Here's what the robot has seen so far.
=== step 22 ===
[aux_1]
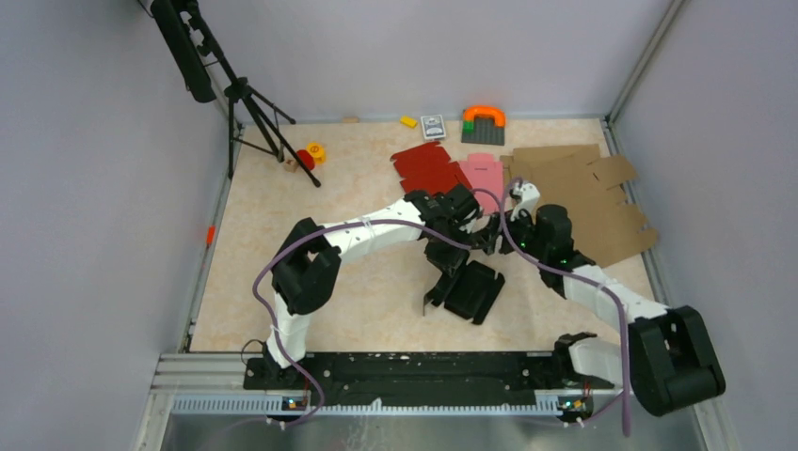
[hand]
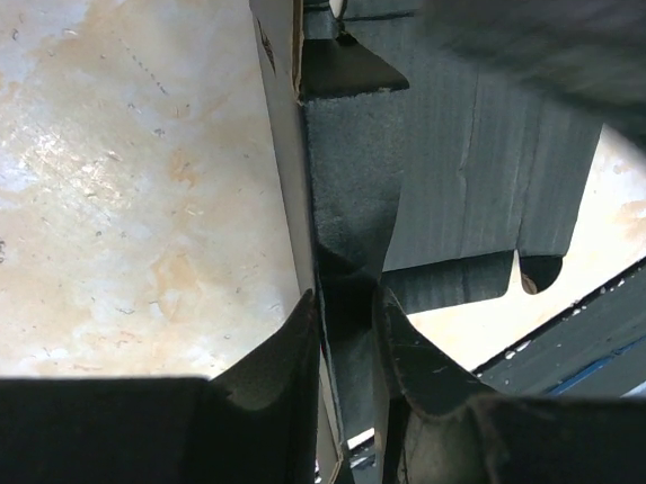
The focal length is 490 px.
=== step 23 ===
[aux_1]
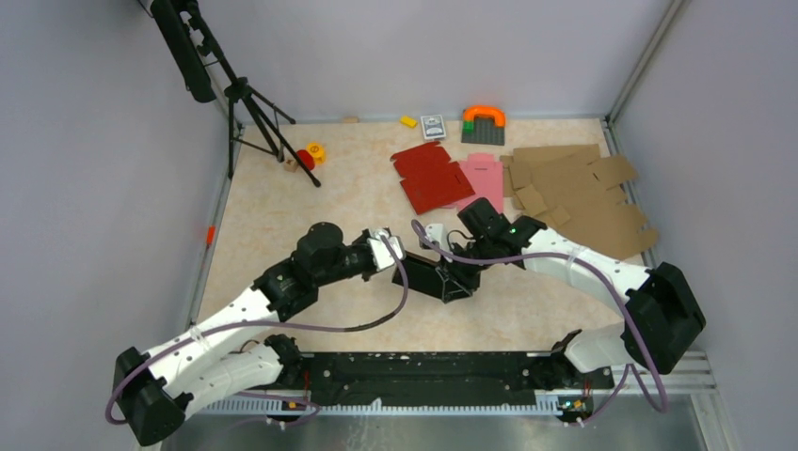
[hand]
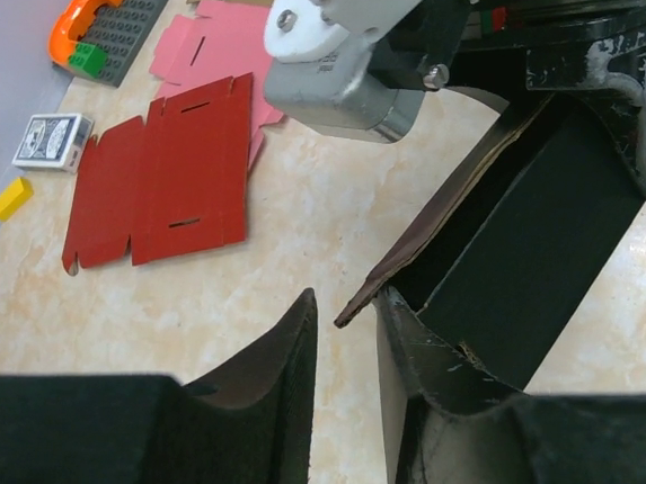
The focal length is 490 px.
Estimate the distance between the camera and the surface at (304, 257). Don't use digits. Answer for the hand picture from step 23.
Fifteen inches.
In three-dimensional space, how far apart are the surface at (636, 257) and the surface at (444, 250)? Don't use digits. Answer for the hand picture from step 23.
Eight inches.
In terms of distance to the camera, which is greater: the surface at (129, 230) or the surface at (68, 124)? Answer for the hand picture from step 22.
The surface at (129, 230).
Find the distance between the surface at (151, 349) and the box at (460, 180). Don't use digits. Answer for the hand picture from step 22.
Six inches.
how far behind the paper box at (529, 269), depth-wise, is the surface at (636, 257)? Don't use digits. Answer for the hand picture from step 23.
Five inches.
